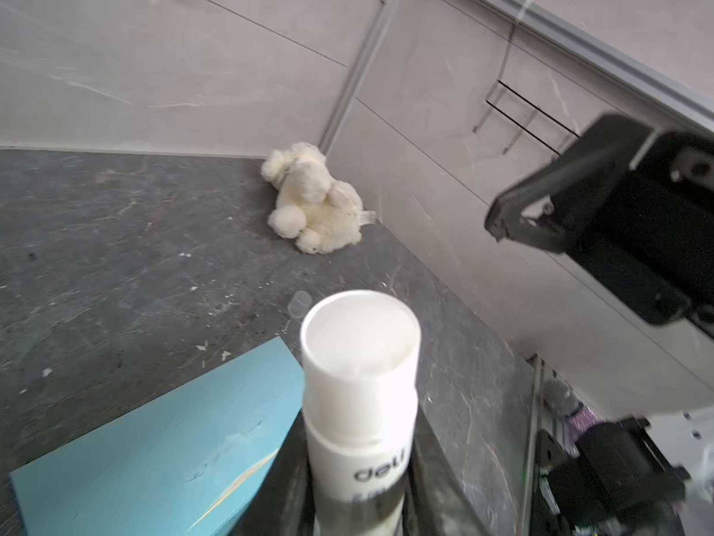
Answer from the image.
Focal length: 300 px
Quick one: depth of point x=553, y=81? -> 541mm
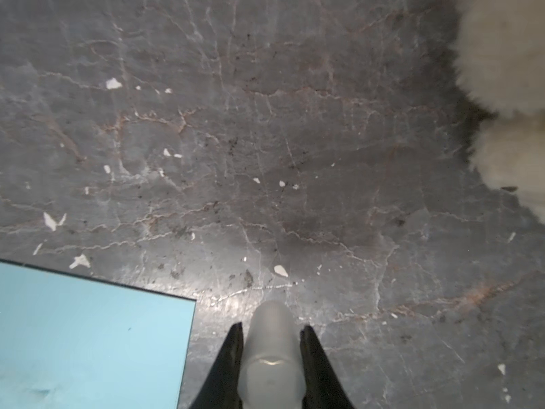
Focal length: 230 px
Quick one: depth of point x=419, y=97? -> 115mm
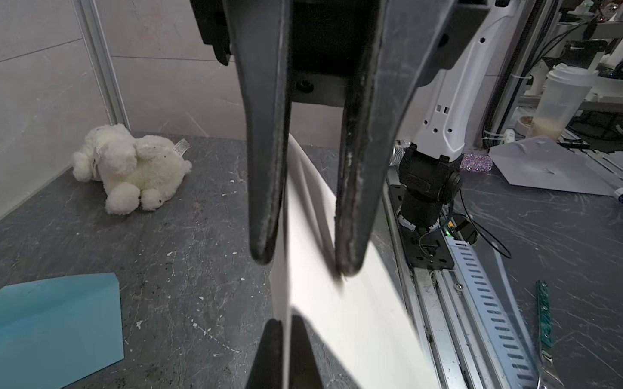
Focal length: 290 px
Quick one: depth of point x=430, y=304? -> 433mm
